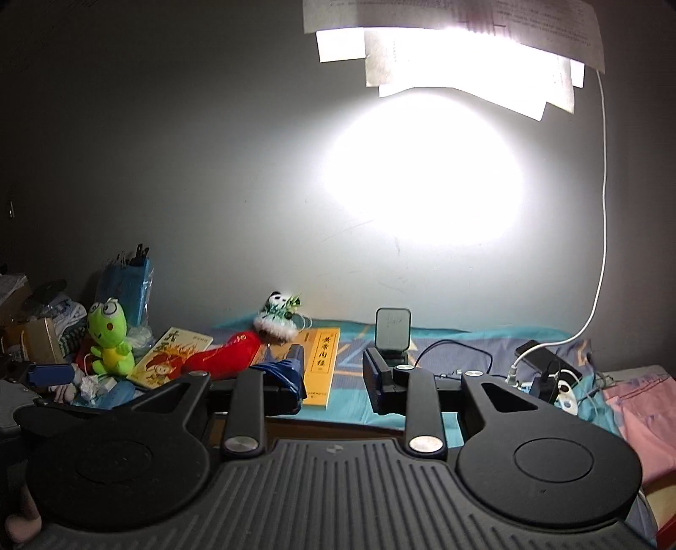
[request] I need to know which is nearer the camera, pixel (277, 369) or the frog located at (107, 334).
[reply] Pixel (277, 369)
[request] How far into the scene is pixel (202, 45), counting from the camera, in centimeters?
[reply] Roughly 52.3 centimeters
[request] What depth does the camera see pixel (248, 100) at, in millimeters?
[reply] Roughly 568 millimeters
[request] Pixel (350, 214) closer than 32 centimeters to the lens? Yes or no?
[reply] No
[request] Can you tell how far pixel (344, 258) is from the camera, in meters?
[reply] Roughly 0.675 meters
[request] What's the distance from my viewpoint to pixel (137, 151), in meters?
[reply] Roughly 0.650 meters
